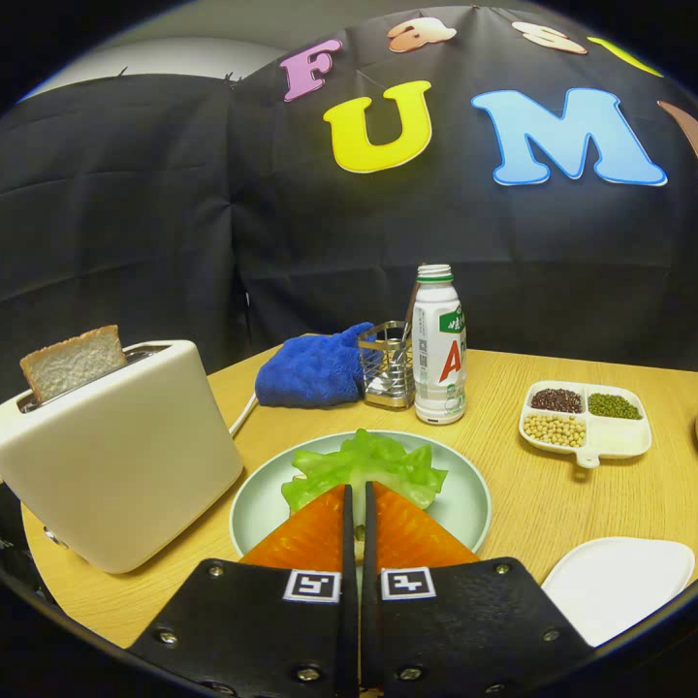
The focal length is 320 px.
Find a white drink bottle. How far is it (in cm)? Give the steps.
Position in the image: (438, 354)
Edges: (410, 344), (465, 344)
Apparent size = 465 − 410 = 55 px
Physical size ≈ 6.2 cm
Distance from the camera = focal length × physical size ÷ apparent size = 320 × 6.2 ÷ 55 = 36.1 cm
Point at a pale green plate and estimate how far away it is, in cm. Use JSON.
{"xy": [469, 505], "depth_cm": 21.3}
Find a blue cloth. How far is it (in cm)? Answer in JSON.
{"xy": [314, 370], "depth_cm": 46.4}
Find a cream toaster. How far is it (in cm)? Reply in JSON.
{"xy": [120, 456], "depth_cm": 17.0}
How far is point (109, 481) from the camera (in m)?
0.156
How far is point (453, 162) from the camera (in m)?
0.511
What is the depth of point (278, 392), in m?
0.457
